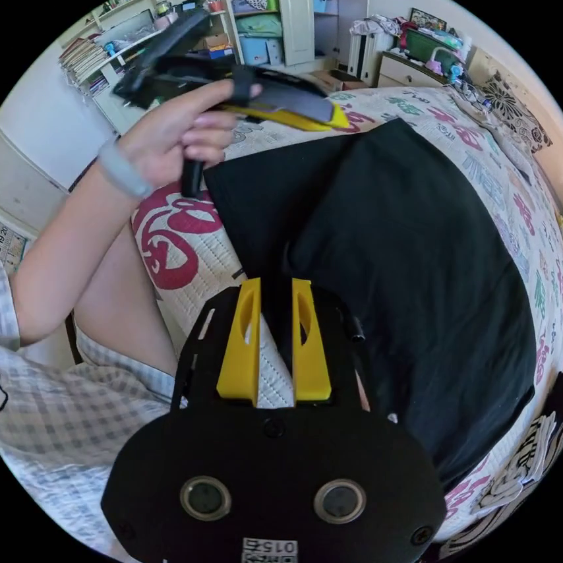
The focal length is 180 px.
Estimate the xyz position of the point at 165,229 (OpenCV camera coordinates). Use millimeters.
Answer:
(-167, -75, 229)

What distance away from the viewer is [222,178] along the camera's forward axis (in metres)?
0.235

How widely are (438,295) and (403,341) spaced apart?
3.09 inches

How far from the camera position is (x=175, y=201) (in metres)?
0.237

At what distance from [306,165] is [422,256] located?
8.00 inches

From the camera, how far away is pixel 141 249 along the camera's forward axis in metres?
0.235

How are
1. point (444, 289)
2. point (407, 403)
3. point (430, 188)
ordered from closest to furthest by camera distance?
point (407, 403) → point (444, 289) → point (430, 188)

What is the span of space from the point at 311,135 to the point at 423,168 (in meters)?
0.204

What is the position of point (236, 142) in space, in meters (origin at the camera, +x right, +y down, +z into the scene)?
(-0.079, -0.246, 0.269)

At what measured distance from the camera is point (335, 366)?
0.066m

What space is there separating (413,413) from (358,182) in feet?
0.991

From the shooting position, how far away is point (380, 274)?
193mm

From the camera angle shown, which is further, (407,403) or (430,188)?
(430,188)

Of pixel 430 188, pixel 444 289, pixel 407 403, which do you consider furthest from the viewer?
pixel 430 188

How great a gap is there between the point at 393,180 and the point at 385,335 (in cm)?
21.5

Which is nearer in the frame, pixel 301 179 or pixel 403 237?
pixel 403 237

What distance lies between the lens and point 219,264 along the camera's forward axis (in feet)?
0.710

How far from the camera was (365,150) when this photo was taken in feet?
0.765

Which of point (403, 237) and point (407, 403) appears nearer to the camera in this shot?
point (407, 403)

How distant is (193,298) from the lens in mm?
213

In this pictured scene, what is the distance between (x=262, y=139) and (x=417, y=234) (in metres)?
0.292

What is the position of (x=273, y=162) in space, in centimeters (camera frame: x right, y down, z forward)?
(-1.1, -17.8, 24.5)

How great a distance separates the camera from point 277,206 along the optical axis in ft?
0.731
